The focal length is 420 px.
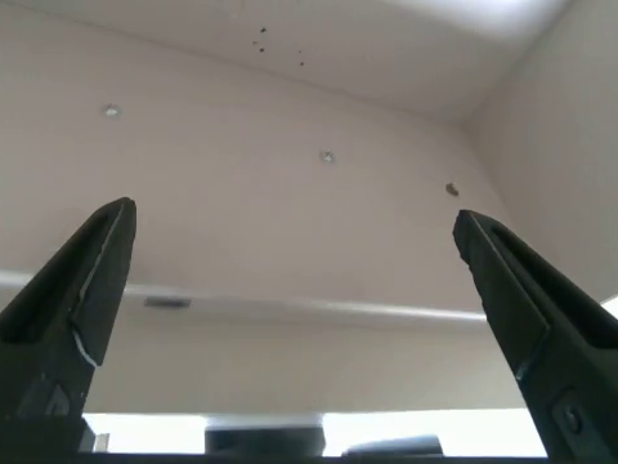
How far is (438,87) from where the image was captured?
0.811 ft

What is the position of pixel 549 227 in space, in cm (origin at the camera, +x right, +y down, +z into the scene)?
(11.2, -0.2, 20.9)

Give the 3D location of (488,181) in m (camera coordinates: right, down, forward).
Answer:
(0.098, -0.028, 0.243)

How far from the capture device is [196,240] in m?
0.146

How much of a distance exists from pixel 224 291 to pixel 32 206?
68 millimetres

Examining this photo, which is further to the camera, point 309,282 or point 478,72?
point 478,72

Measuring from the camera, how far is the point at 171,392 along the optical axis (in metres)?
0.129

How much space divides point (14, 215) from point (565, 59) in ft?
0.800

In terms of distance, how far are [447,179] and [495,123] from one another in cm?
4.7

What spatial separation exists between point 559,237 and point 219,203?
15.6 centimetres

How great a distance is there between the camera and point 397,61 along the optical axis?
0.761 ft

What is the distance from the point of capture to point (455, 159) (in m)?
0.245

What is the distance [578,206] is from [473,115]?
87 mm

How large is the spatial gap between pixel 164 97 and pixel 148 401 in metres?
0.125

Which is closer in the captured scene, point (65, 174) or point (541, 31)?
point (65, 174)

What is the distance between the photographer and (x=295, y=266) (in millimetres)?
157

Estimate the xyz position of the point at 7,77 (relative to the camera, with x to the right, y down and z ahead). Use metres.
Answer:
(-0.117, -0.060, 0.151)

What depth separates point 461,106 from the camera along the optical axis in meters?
0.257

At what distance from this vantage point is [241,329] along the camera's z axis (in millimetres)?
143

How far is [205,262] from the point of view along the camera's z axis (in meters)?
0.143

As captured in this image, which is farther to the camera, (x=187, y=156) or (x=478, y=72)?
(x=478, y=72)
